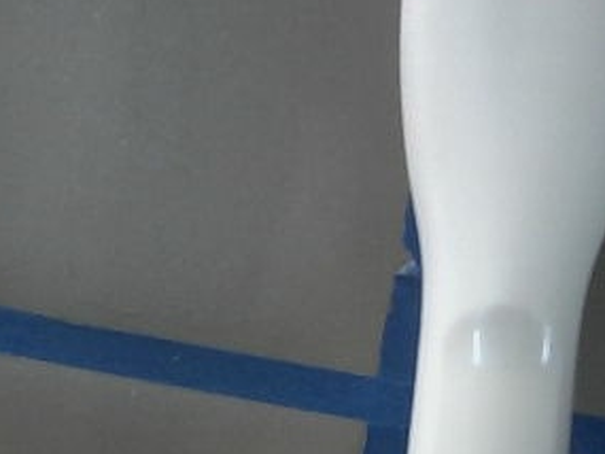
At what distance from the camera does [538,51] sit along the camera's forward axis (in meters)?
0.136

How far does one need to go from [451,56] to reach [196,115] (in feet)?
0.237

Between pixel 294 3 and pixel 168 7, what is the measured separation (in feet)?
0.079

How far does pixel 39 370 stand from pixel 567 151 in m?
0.123

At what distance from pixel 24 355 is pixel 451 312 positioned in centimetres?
10.4

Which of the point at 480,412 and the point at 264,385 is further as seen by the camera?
the point at 264,385

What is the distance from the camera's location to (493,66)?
5.38 inches

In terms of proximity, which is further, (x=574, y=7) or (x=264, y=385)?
(x=264, y=385)

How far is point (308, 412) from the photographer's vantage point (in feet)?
0.664

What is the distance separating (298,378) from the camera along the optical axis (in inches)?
7.93

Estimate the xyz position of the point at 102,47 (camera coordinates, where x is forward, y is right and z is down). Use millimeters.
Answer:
(197, -38, -35)

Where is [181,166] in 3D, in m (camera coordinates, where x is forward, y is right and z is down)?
(0.198, -0.024, -0.012)

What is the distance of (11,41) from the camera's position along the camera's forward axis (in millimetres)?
199

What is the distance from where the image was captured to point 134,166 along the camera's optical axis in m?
0.199

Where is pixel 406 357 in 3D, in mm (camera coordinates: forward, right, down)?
(198, 21, 27)

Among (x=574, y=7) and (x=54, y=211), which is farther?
(x=54, y=211)

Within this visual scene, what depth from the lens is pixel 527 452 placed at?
139mm

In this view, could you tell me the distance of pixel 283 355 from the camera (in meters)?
0.201

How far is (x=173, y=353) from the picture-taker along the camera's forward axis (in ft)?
0.670

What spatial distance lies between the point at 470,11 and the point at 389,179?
0.201 ft

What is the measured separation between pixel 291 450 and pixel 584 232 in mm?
89
